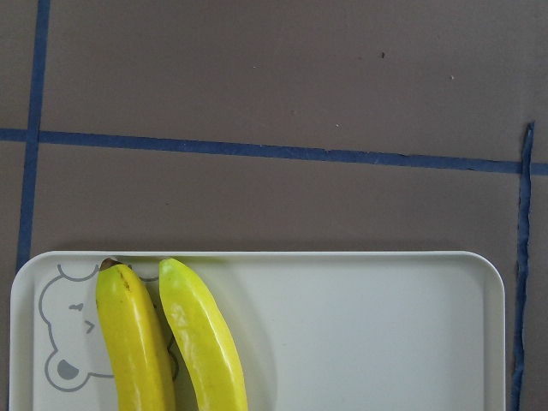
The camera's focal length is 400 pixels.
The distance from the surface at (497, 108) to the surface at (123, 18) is 31.6 centimetres.
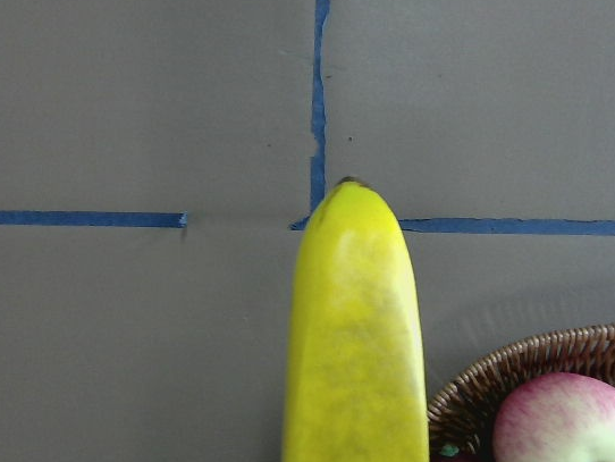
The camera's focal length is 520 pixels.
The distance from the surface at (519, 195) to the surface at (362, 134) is 11.0 centimetres.
